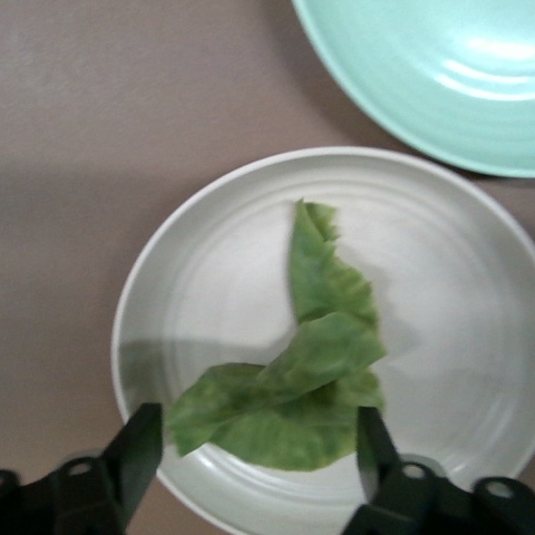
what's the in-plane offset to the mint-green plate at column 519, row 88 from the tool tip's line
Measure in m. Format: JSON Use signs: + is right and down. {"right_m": 0.105, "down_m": -0.136}
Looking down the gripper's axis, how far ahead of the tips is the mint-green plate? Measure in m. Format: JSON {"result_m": 0.022}
